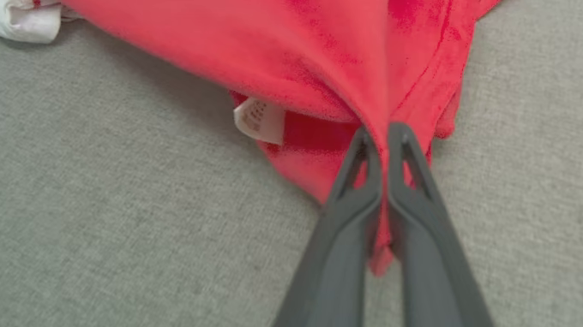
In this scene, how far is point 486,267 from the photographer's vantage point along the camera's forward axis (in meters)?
0.136

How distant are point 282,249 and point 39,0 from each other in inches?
8.20

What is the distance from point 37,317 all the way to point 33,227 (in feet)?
0.118

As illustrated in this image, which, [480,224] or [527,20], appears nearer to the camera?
[480,224]

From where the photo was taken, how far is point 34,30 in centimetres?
25.0

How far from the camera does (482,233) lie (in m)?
0.143

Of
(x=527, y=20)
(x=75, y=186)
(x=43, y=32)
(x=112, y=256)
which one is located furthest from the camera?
(x=43, y=32)

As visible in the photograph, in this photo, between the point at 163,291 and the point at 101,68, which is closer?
the point at 163,291

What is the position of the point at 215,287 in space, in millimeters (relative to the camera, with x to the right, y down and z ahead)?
(-24, 40, 153)

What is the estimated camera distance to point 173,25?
0.183 m

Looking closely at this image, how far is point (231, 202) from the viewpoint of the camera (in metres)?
0.170

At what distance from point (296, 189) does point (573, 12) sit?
204 mm

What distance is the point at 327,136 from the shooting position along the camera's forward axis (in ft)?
0.492

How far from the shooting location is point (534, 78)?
184mm

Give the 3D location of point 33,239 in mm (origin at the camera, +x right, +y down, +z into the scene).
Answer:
(-92, 27, 179)

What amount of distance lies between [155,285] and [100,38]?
15.5cm

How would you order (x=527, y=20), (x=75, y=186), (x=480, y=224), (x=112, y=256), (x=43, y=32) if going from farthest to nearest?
(x=43, y=32)
(x=527, y=20)
(x=75, y=186)
(x=112, y=256)
(x=480, y=224)

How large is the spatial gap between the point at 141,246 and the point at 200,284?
0.092 feet

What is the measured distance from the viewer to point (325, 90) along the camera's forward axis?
0.452 ft

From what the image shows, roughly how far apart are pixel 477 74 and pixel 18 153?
0.683 feet

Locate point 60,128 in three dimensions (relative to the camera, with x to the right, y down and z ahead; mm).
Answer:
(-101, -17, 211)

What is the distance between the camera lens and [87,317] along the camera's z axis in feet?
0.518

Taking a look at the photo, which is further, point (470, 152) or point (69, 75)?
point (69, 75)
